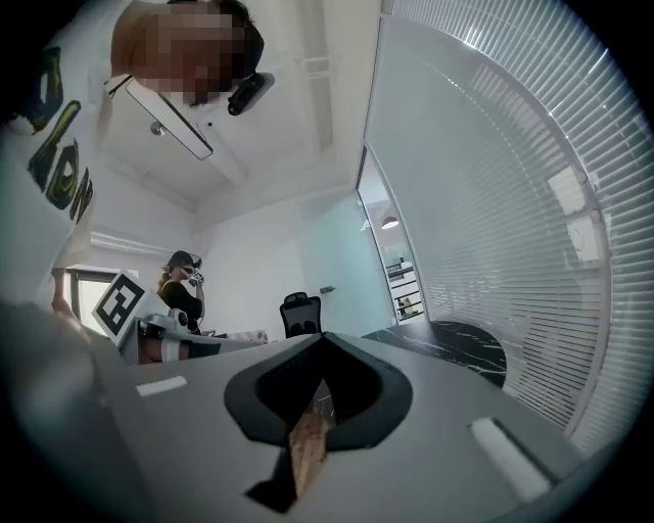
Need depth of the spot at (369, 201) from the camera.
about 247.1 centimetres
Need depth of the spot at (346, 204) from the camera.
about 223.2 centimetres
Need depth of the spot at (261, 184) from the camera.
about 240.2 centimetres
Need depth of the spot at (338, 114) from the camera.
about 153.9 centimetres
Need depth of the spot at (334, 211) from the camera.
about 222.4 centimetres
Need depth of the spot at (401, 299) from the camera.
about 235.9 centimetres
